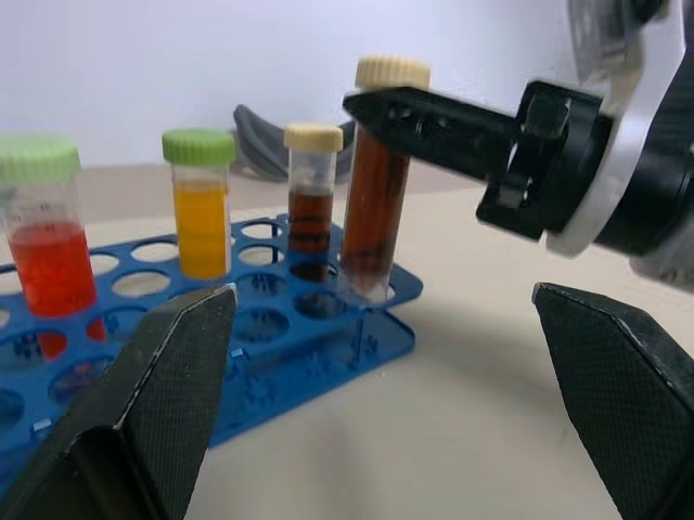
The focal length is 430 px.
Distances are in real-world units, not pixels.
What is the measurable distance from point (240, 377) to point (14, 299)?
0.118m

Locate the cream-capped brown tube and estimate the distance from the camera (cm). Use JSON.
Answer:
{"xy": [378, 184], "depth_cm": 20.5}

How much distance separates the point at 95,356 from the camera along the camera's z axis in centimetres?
17.1

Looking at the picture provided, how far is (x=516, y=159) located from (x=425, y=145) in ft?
0.118

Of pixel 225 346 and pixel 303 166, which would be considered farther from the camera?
pixel 303 166

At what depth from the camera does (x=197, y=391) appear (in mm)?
76

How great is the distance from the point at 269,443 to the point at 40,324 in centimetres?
11.4

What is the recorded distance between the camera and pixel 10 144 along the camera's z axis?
16.4 cm

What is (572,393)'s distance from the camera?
85 mm

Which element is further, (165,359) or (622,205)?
(622,205)

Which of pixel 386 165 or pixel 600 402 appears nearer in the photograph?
pixel 600 402

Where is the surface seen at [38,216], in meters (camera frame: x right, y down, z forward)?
(-0.126, -0.019, 0.170)

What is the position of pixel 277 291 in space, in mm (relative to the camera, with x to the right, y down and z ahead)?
(-40, 16, 239)

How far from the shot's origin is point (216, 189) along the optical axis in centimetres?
21.9

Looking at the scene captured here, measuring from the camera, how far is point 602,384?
7.5cm

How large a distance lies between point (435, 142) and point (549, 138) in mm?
42

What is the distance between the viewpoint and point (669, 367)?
0.064 m

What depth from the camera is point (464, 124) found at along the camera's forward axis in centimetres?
16.1
